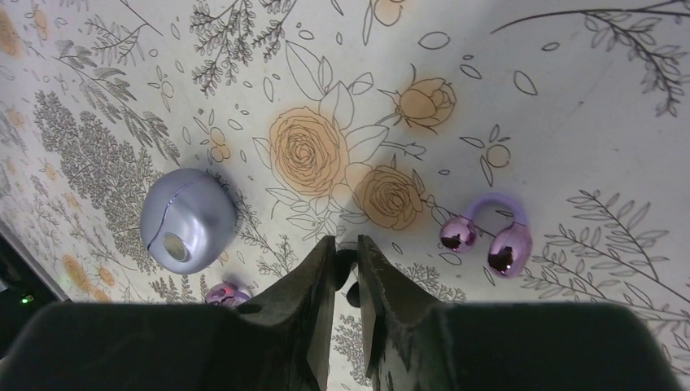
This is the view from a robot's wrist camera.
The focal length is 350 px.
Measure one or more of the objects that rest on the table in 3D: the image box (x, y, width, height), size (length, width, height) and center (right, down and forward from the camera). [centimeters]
- purple metallic earring: [440, 193, 92, 85], [2.8, 2.3, 1.6], [4.8, 1.0, 11.7] cm

